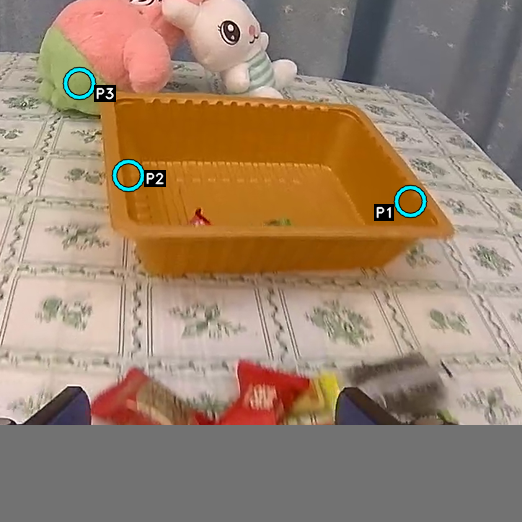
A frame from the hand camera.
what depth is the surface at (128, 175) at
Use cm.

46.3 cm

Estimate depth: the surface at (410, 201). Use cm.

46.9 cm

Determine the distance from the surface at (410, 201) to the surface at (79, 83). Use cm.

36.5 cm

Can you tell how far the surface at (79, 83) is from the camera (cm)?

55.3 cm

